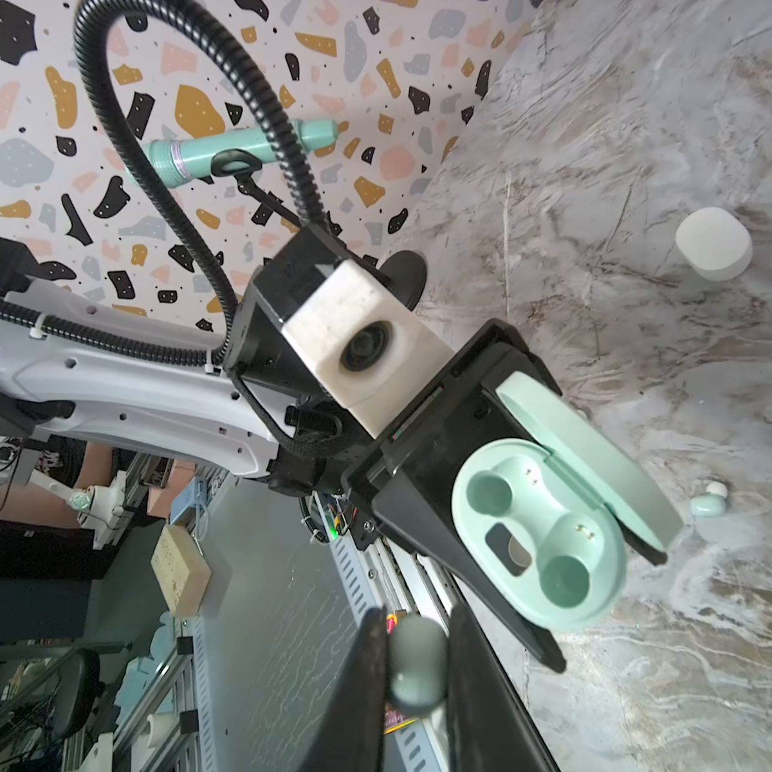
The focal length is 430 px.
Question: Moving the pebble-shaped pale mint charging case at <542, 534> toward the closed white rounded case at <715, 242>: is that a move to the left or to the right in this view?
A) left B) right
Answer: B) right

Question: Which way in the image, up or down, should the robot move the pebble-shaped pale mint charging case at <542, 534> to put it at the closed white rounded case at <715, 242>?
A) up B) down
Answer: A) up

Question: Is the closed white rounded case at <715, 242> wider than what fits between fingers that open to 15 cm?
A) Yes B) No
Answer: B) No

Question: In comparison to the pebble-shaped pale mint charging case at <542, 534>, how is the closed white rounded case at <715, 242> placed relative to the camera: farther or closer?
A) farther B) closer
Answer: A) farther

